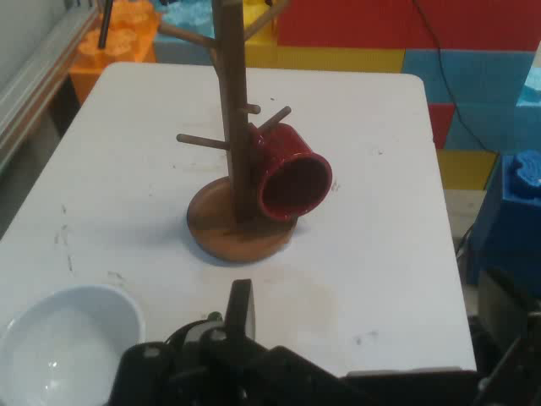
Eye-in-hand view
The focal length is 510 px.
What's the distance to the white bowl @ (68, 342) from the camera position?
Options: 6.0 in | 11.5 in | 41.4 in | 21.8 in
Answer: 21.8 in
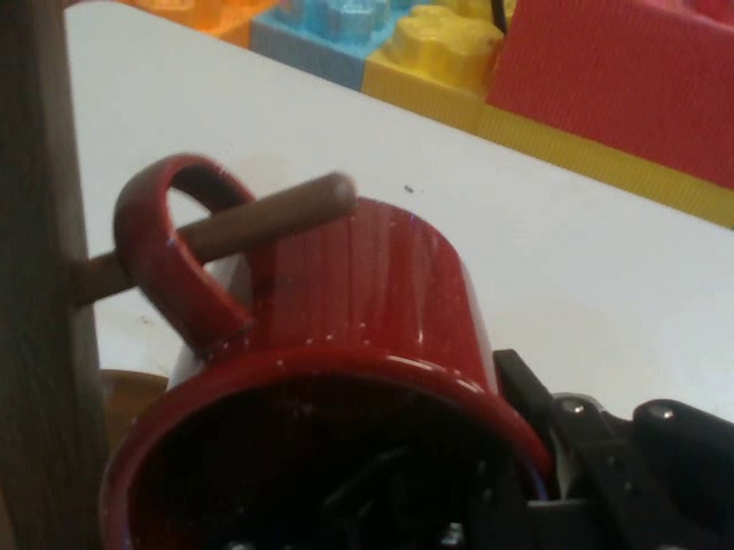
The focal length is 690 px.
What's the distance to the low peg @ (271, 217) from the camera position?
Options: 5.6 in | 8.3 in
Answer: 5.6 in
